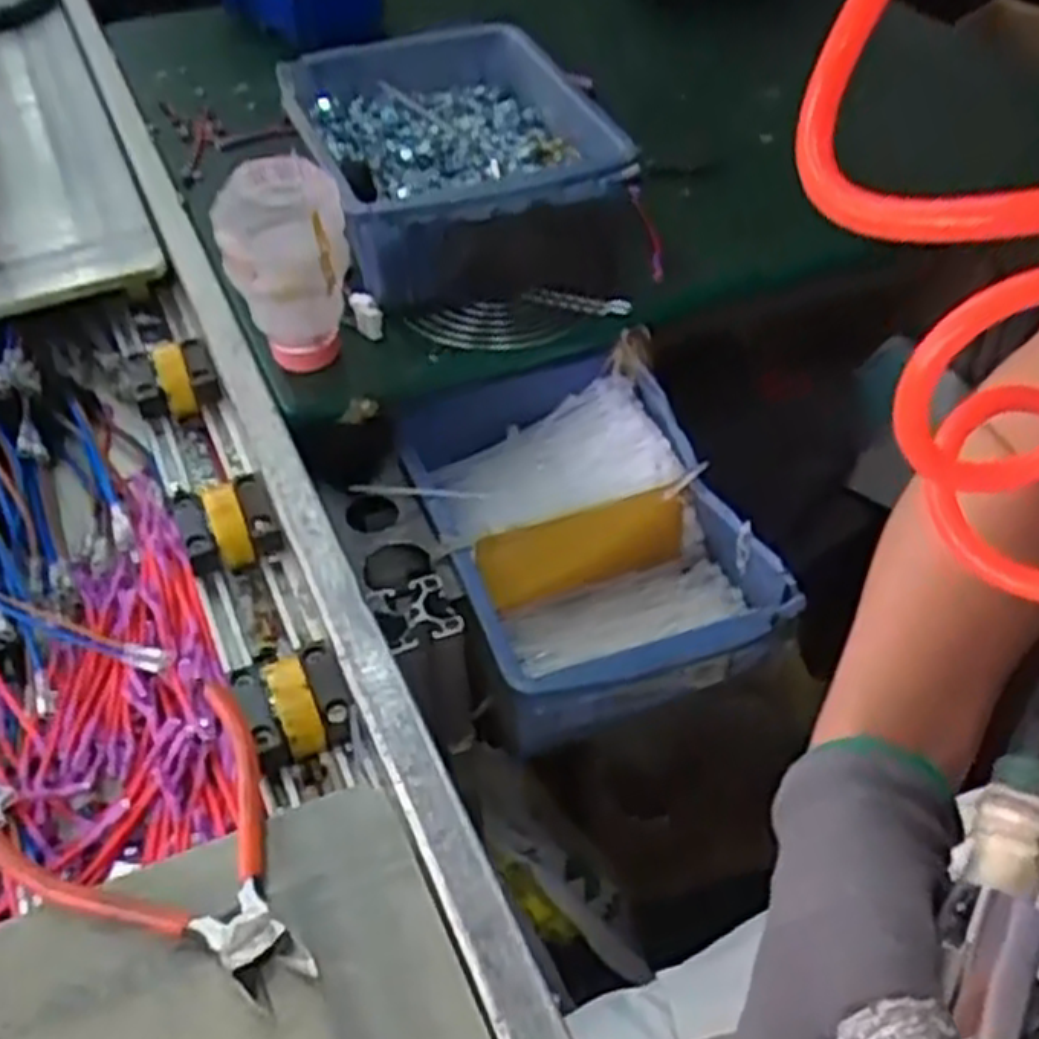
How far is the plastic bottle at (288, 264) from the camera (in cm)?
59.7
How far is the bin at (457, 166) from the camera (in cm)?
72.9
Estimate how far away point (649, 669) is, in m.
0.583
